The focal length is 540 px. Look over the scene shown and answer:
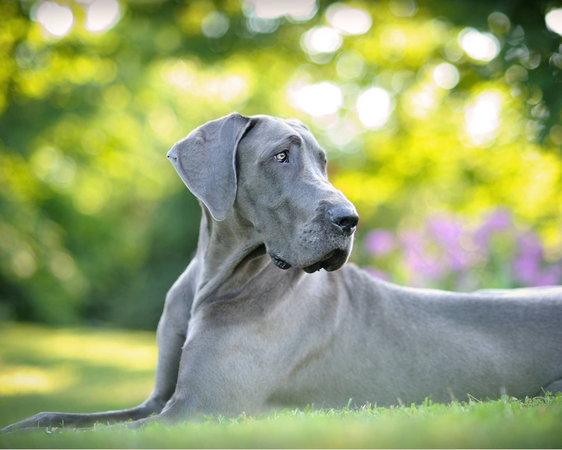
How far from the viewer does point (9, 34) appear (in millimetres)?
11648

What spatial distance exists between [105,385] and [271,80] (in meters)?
13.5

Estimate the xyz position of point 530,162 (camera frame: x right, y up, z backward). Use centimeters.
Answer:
(666, 167, -1438)

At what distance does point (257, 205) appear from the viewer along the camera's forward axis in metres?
3.60

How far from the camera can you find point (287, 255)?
11.2 feet

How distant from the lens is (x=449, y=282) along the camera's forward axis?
9.00 metres

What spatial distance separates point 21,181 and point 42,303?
419cm

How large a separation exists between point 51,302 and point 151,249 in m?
4.17

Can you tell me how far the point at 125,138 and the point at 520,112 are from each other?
10785 millimetres

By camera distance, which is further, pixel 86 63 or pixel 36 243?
pixel 36 243

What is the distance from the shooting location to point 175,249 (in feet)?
66.0

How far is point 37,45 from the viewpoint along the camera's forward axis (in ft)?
39.1

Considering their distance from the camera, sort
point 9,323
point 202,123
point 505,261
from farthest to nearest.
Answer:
point 202,123 > point 9,323 > point 505,261

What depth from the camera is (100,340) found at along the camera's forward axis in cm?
1282

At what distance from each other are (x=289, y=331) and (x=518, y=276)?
598 cm

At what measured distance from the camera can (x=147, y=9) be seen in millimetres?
10938

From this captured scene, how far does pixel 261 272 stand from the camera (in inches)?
151

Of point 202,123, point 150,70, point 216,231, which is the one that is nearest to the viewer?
point 216,231

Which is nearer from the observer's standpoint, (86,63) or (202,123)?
(86,63)

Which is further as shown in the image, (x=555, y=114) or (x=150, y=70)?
(x=150, y=70)

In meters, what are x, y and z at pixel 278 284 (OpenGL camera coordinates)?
(-0.02, -0.41, -3.76)

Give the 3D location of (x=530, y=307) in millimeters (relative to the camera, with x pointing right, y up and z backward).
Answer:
(1848, -610, -3992)

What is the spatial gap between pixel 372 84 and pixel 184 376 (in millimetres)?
13043
